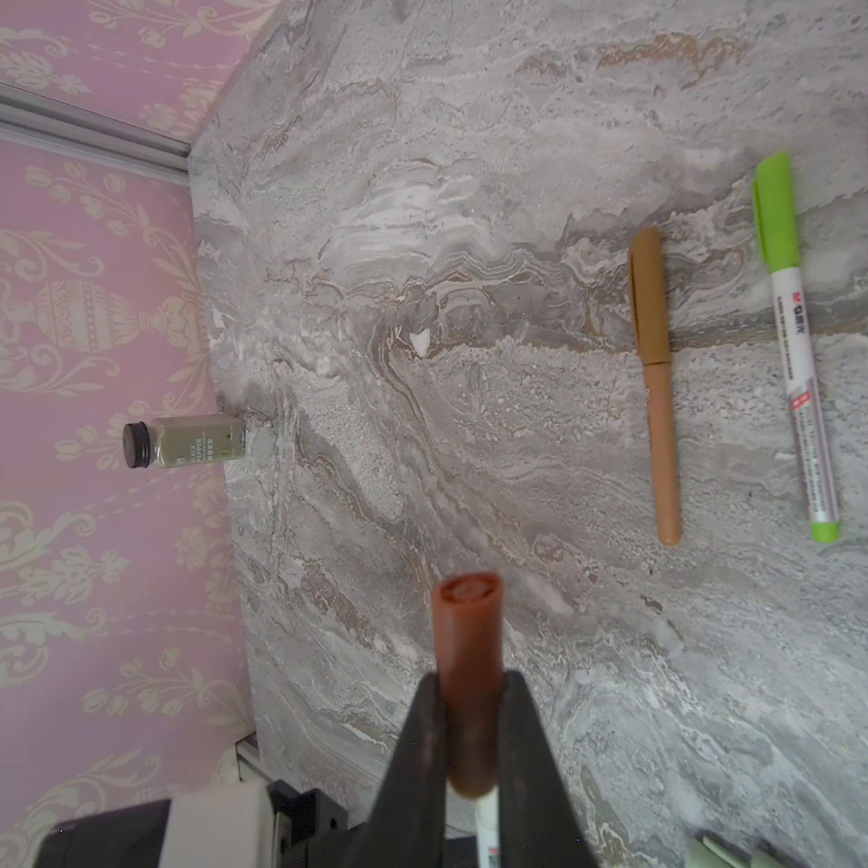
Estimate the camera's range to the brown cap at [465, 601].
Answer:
Depth: 8.3 cm.
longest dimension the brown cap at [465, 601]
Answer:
3.7 cm or so.
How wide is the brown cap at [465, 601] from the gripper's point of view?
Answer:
About 1.1 cm.
